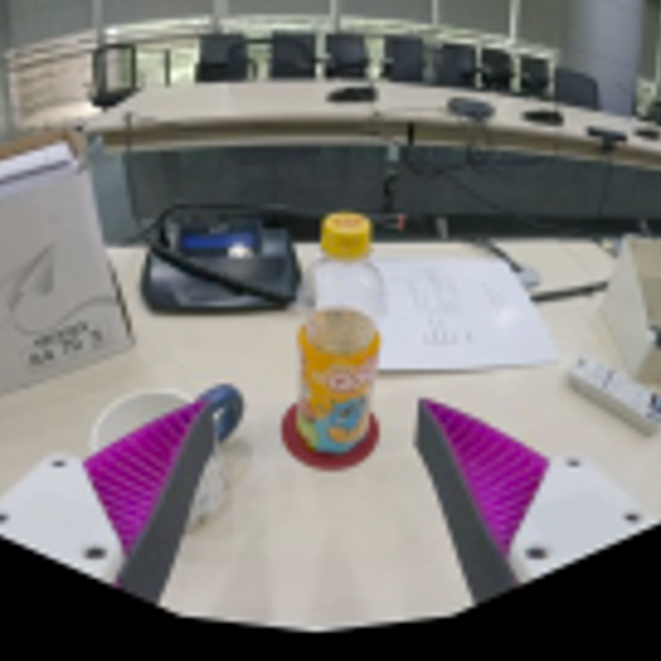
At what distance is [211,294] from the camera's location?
1.703ft

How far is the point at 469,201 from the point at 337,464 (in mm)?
1833

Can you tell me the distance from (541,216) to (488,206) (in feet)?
1.124

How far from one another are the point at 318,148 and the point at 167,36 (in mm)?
3451

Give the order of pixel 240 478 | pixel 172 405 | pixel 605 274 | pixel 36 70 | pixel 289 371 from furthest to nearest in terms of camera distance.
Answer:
pixel 36 70 > pixel 605 274 > pixel 289 371 > pixel 240 478 > pixel 172 405

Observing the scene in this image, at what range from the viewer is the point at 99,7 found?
3080 millimetres

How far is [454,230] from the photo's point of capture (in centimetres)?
202.5

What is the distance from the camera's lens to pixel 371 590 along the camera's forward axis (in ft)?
0.912

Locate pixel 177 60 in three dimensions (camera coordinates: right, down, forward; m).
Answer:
(-1.728, -2.935, 3.813)

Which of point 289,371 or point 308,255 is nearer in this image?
point 289,371

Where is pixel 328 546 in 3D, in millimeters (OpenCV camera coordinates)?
(0, 175, 308)

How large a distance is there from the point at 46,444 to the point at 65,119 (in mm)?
5078

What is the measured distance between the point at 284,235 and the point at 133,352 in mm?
257

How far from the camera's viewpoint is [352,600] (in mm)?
271

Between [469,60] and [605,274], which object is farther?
[469,60]

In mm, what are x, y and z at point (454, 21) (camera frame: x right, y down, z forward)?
(1712, -3951, 4327)

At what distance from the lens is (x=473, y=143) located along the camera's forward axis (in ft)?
4.963

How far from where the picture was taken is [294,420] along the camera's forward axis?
40.2cm

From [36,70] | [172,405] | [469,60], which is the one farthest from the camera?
[469,60]

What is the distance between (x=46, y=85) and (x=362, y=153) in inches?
165.42

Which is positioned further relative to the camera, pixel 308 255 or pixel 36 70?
pixel 36 70

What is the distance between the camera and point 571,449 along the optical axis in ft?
1.214

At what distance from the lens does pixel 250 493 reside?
341 millimetres
